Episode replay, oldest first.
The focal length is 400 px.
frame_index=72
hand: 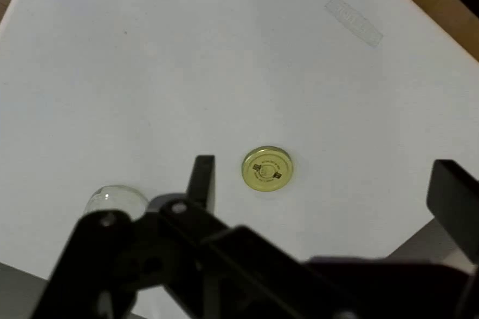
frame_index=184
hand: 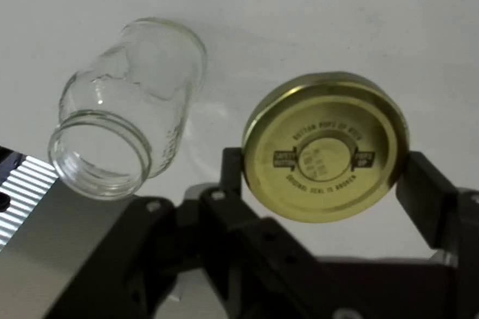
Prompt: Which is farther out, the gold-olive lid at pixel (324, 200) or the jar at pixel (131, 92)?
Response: The jar

